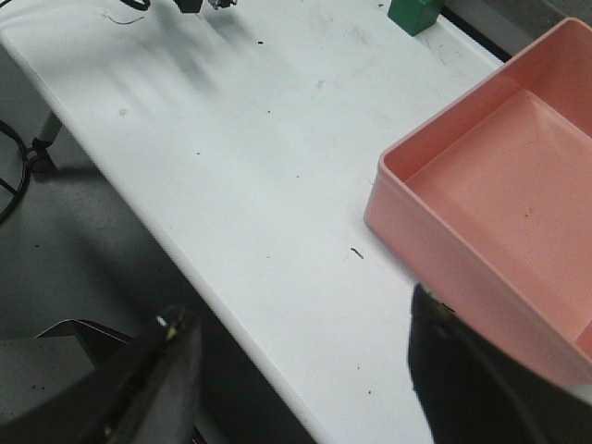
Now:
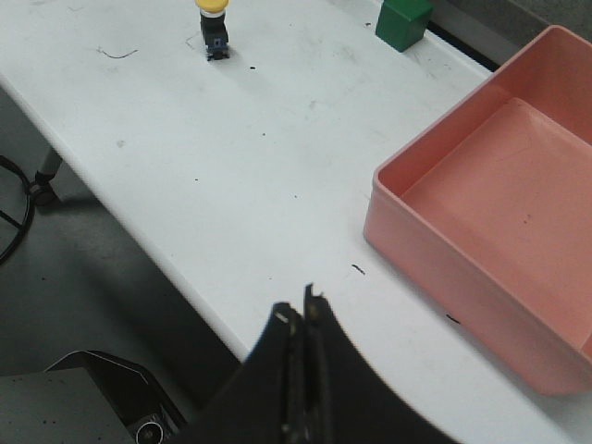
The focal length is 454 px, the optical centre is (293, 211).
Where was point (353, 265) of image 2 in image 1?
[352, 249]
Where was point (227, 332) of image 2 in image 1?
[222, 308]
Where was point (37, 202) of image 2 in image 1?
[33, 168]
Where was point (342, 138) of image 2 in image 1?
[348, 120]
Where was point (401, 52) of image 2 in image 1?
[413, 36]
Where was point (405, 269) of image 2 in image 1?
[404, 256]
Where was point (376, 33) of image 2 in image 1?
[389, 15]
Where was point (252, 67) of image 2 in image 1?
[260, 42]
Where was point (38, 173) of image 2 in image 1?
[35, 139]
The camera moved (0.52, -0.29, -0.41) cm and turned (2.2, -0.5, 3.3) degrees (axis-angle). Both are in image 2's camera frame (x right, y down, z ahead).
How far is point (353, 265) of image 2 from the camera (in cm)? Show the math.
In image 1: (352, 249)
Lens distortion: small
Without the rotation = (352, 249) rotated by (-2.2, 0.5, -3.3) degrees = (359, 263)
Shift in x = 359 - 353 = 6 px, too small to triangulate
Estimated depth ≈ 44.3 cm
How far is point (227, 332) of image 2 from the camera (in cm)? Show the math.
In image 1: (222, 308)
Lens distortion: small
Without the rotation = (222, 308) rotated by (-2.2, 0.5, -3.3) degrees = (232, 330)
Shift in x = 232 - 227 = 5 px, too small to triangulate
Estimated depth ≈ 40.2 cm
